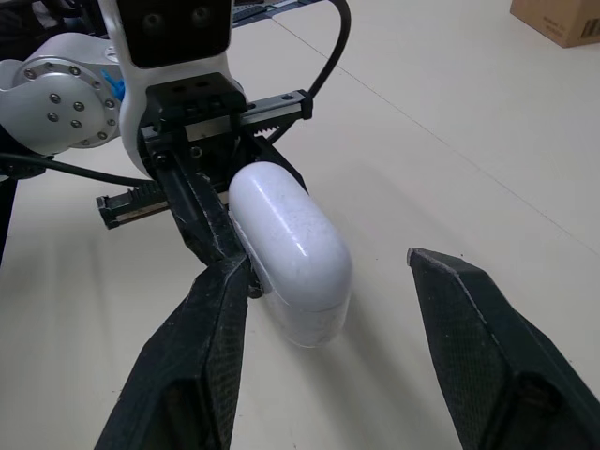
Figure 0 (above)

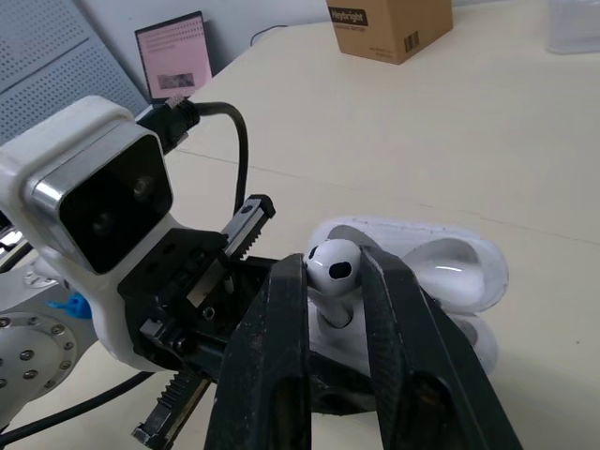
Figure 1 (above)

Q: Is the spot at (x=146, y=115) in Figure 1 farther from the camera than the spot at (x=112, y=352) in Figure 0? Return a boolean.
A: false
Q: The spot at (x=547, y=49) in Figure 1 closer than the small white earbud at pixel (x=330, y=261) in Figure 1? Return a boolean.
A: false
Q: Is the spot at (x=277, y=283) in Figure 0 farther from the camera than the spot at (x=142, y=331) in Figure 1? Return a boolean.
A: false
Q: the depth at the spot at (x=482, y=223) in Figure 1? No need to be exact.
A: 28 centimeters
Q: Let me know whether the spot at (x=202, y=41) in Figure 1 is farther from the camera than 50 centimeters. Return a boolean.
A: true
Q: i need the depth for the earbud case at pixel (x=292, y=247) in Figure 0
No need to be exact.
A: 9 centimeters
